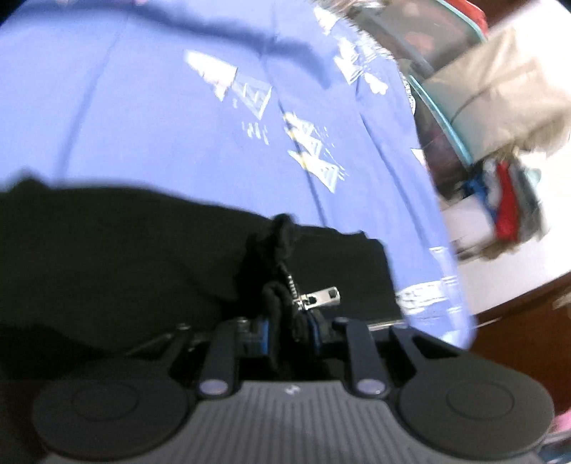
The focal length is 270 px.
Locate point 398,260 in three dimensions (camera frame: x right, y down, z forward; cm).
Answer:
(13.8, 1.8, 33.0)

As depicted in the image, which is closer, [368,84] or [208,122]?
[208,122]

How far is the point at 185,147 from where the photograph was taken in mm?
204

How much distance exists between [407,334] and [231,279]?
10.1 centimetres

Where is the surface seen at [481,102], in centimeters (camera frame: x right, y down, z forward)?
(51.6, -39.4, 51.4)

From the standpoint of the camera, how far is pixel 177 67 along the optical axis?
0.774 feet

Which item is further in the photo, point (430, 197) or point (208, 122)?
point (430, 197)

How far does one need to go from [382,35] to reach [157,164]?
3.416ft

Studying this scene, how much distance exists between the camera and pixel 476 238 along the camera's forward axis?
0.592 metres

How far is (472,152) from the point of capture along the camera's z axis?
1.872 ft

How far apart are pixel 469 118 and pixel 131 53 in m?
0.771

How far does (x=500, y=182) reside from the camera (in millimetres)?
512

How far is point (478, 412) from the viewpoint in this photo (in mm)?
42

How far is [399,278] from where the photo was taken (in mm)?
312

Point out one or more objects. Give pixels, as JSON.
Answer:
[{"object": "black pants", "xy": [107, 257]}]

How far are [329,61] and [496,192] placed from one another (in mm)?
510

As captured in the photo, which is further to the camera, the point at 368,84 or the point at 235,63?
the point at 368,84

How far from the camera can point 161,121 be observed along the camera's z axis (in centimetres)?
19.8
